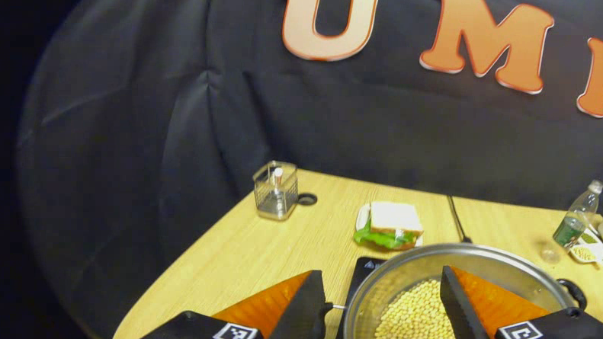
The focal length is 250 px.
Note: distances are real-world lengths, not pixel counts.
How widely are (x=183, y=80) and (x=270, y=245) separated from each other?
1.938 ft

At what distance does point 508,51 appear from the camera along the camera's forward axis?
1.267 feet

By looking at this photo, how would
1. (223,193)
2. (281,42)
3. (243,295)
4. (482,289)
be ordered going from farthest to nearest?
1. (223,193)
2. (281,42)
3. (243,295)
4. (482,289)

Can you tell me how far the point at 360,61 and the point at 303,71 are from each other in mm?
173

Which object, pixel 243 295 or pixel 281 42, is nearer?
pixel 243 295

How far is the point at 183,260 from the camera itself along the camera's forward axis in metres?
0.382

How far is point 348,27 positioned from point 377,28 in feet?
0.264

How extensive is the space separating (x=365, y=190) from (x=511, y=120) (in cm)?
48.0

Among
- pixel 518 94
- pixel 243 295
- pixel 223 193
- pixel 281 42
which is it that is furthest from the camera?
pixel 223 193

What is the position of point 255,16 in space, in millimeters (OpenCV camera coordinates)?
(-190, -536, 627)

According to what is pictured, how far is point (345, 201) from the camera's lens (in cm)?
59.2

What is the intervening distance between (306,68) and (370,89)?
20.2cm

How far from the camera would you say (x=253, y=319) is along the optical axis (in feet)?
0.293

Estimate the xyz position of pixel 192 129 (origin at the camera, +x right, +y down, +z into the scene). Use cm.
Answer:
(-34.9, -13.2, 70.1)

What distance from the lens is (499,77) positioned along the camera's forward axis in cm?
43.4

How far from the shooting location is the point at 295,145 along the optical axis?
80.7 centimetres

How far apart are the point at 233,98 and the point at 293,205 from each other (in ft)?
1.532

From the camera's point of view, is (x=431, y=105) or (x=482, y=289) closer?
(x=482, y=289)

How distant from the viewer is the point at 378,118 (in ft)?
2.116

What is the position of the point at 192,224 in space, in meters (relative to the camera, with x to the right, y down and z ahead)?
(-0.374, 0.199, 0.737)

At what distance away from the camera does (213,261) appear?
1.285 ft

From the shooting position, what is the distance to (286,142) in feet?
2.680

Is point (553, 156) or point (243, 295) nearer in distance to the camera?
point (243, 295)
